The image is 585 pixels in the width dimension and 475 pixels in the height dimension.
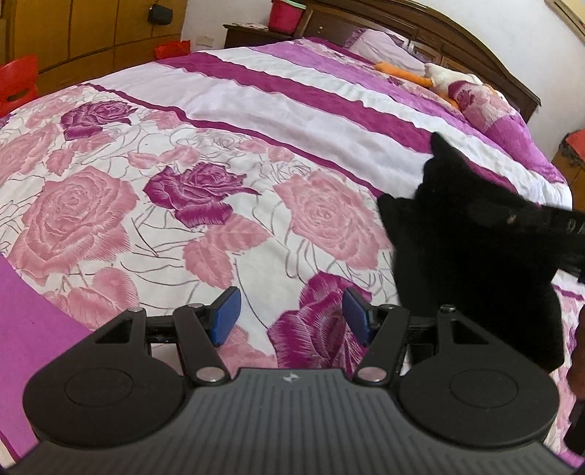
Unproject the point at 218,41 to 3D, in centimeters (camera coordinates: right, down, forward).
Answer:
(-63.2, -160.2, 187.6)

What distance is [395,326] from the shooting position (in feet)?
0.276

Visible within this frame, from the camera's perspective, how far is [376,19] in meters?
1.446

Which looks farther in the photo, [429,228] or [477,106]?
[477,106]

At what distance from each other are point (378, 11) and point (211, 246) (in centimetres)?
207.6

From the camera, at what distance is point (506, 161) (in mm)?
617

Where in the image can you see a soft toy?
[439, 79]

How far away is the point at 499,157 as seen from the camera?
0.620 metres

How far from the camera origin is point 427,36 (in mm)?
1417

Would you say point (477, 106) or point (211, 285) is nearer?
point (211, 285)

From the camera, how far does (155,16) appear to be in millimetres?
1393

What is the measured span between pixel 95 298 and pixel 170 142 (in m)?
0.194

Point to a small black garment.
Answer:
[472, 256]

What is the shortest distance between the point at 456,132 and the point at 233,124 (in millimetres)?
657

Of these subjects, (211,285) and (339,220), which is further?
(339,220)

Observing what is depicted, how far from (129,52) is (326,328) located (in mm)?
2225

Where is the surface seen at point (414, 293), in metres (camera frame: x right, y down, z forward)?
(0.100, 0.053, 0.205)

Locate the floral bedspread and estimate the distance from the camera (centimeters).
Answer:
(183, 190), 22.2 centimeters

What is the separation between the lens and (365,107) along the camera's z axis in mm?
574

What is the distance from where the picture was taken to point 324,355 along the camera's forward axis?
0.150m
